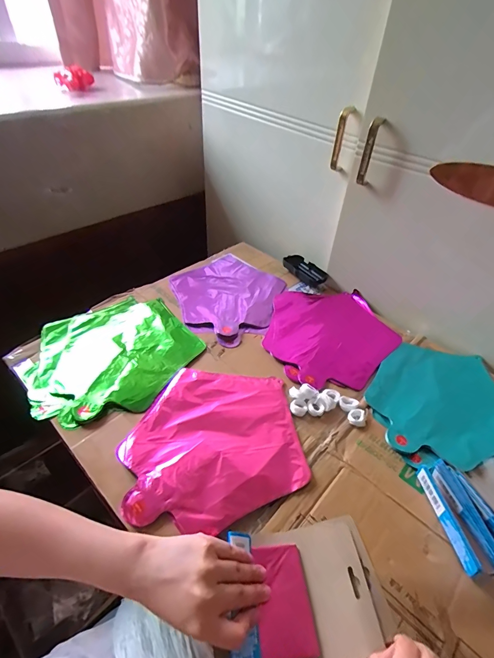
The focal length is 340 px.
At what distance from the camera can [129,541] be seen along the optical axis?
1.090ft

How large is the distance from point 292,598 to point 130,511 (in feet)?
0.65

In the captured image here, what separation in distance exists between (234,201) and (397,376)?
872 millimetres

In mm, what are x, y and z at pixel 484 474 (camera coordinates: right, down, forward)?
(313, 192, 453)

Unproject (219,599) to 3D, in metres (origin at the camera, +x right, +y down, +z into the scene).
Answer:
(-0.024, 0.237, 0.301)

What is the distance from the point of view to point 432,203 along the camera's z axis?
592 millimetres

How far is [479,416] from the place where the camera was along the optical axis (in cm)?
52.1

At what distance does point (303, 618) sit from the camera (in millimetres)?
339

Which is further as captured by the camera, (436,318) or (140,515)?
(436,318)

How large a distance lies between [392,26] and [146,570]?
750 millimetres

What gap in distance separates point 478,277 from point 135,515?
66.0 cm

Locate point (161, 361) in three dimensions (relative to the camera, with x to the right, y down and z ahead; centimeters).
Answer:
(-14.1, 5.4, 56.6)

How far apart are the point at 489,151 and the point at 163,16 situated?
3.342ft

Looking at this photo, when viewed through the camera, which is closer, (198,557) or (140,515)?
(198,557)

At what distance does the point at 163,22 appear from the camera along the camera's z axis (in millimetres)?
1035

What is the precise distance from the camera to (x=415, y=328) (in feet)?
2.25

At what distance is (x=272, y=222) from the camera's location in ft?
4.30

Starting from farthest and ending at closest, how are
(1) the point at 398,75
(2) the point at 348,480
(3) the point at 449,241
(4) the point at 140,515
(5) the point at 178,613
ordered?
(3) the point at 449,241
(1) the point at 398,75
(2) the point at 348,480
(4) the point at 140,515
(5) the point at 178,613

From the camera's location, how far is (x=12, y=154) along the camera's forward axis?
76.6 cm

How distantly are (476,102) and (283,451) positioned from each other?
61.3 centimetres

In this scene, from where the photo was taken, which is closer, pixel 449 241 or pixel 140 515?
pixel 140 515

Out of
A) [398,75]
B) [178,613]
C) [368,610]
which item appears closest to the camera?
[178,613]

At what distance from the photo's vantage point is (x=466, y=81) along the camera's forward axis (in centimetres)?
52.5
